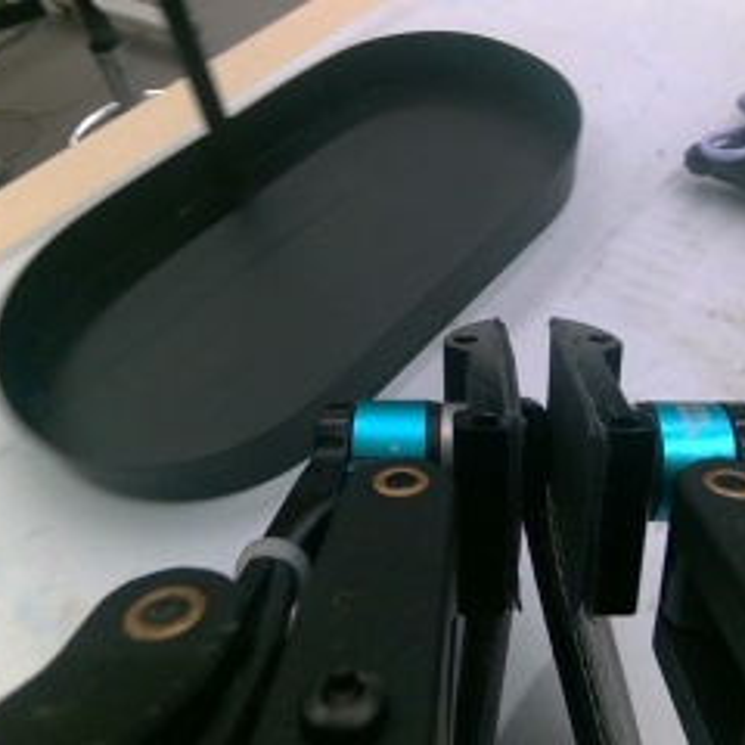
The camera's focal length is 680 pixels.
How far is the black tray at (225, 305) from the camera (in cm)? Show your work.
True size: about 29.6 cm
Opposite edges: (61, 451), (519, 50)
Size in the image = sqrt((519 - 61)^2 + (451 - 50)^2) = 609 px
Distance = focal length * true size / size in the image = 680 * 29.6 / 609 = 33.1 cm
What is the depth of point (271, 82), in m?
0.43
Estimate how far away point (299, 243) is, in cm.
32.5
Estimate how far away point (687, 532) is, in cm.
7.3
